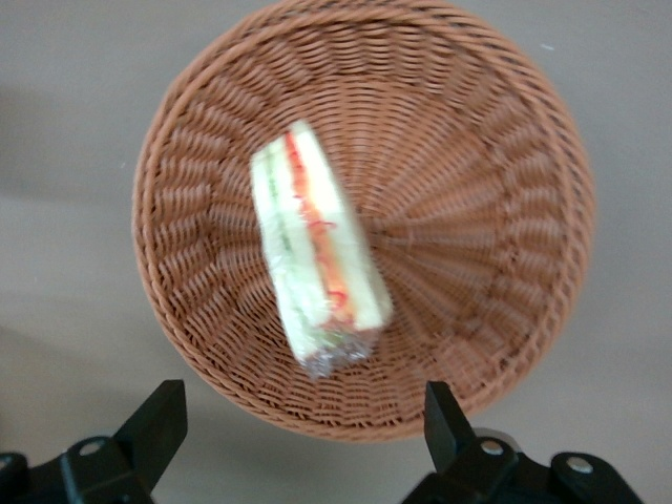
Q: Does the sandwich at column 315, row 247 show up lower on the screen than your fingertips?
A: No
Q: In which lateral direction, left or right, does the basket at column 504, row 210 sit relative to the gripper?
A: Right
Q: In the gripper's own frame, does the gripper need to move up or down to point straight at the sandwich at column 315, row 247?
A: Up
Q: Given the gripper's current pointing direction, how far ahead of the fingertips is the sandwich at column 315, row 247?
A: 6.5cm
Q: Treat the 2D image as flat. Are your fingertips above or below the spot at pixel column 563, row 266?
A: Below
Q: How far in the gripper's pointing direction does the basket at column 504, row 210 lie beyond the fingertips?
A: 13.9cm
